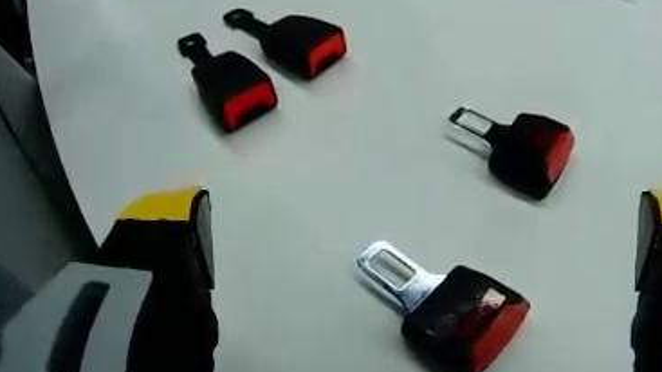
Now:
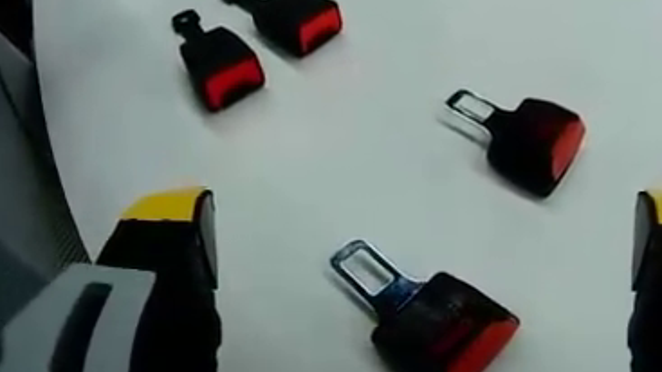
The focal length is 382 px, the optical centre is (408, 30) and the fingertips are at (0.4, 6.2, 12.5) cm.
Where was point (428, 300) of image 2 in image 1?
[448, 291]
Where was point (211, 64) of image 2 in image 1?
[225, 87]
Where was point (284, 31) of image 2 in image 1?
[291, 55]
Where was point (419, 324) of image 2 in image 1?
[442, 313]
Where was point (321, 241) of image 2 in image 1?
[344, 246]
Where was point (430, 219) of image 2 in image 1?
[440, 222]
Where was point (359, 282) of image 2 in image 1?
[385, 280]
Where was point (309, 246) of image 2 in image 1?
[332, 251]
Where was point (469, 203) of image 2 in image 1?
[472, 206]
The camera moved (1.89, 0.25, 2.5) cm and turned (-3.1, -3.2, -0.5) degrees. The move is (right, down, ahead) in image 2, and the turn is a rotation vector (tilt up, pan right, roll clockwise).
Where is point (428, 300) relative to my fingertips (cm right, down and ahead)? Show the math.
In image 1: (448, 291)
Lens distortion: too large to triangulate
Estimated depth ≈ 13.1 cm
Right of the camera ≈ 0.8 cm
Down from the camera ≈ 11.3 cm
From the fingertips = (right, down, depth) − fingertips = (0.8, 11.3, 13.1) − (0.4, 6.2, 12.5) = (0.4, 5.1, 0.6) cm
If I closed now, would that point be between the fingertips? no
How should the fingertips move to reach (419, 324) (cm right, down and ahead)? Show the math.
In image 1: (442, 313)
Lens distortion: too large to triangulate
Estimated depth ≈ 12.2 cm
Right of the camera ≈ 0.4 cm
Down from the camera ≈ 12.0 cm
From the fingertips = (right, down, depth) − fingertips = (0.4, 12.0, 12.2) − (0.4, 6.2, 12.5) = (0.0, 5.8, -0.3) cm
If I closed now, would that point be between the fingertips? no
